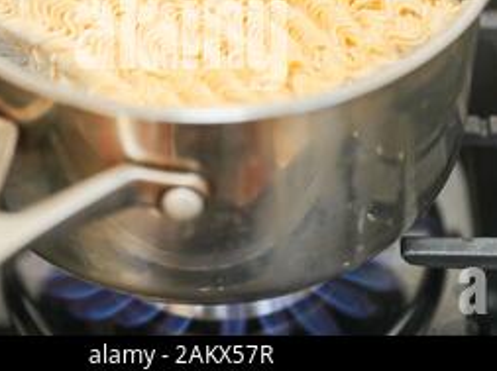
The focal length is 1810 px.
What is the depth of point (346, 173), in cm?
49.6
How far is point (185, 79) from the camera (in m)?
0.535
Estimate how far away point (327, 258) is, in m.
0.514
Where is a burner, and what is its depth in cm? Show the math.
Location: (283, 315)
Edges: (12, 307), (437, 299)
Apparent span = √((437 − 12)² + (307 − 299)²) = 425 px
Actual span ≈ 13.1 cm
Distance from the camera = focal length × actual span ÷ apparent span = 1810 × 13.1 ÷ 425 = 55.8 cm
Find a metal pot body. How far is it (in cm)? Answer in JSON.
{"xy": [252, 185], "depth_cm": 48.5}
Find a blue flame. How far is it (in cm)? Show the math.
Location: (274, 324)
Edges: (46, 293), (395, 289)
Apparent span = √((395 − 46)² + (293 − 289)²) = 349 px
Actual span ≈ 10.8 cm
Distance from the camera = focal length × actual span ÷ apparent span = 1810 × 10.8 ÷ 349 = 56.0 cm
